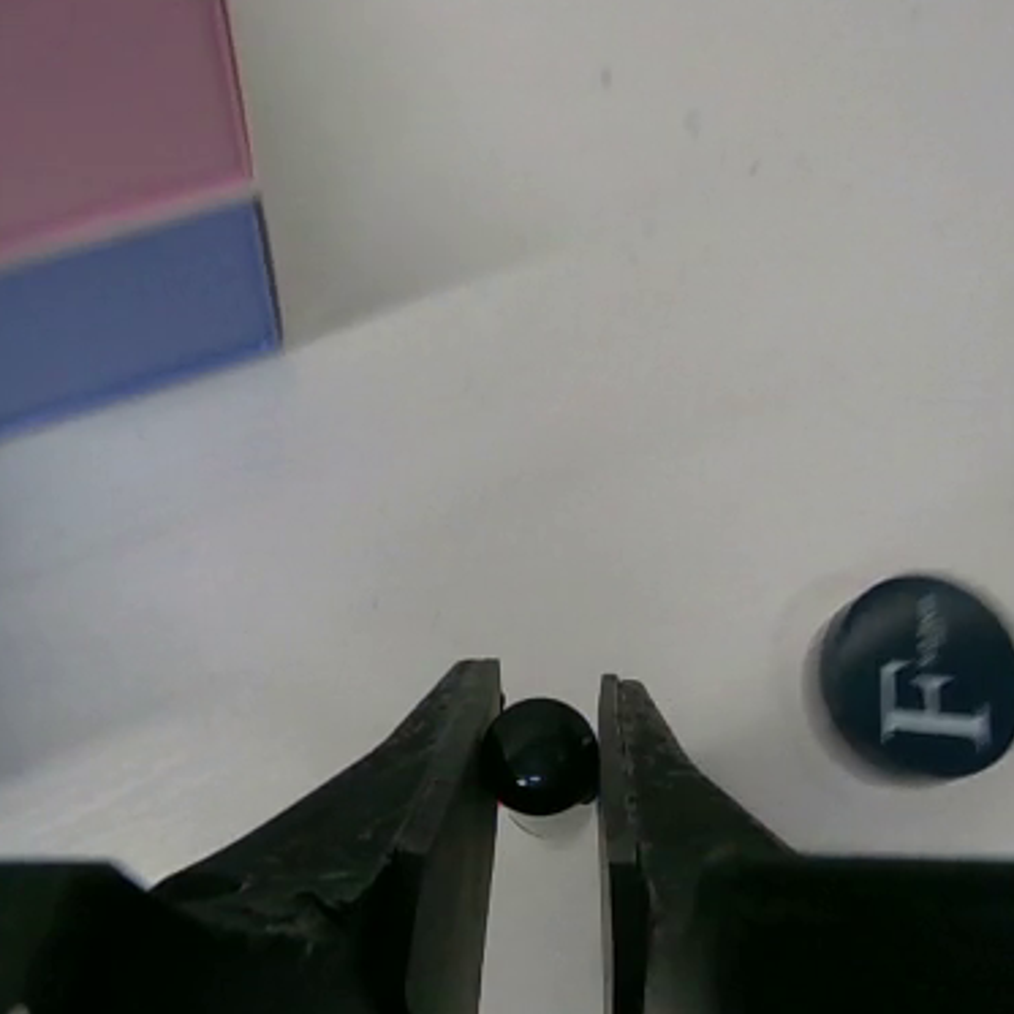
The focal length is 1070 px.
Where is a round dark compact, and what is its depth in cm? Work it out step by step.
Pixel: (920, 670)
Endpoints: (921, 577), (921, 776)
Size in the image = 776 - 577 = 199 px
Actual size ≈ 6.0 cm
Distance = focal length × actual size / size in the image = 1070 × 6.0 / 199 = 32.3 cm
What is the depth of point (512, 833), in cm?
31.0
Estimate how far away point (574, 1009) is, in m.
0.298
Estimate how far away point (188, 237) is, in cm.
27.2
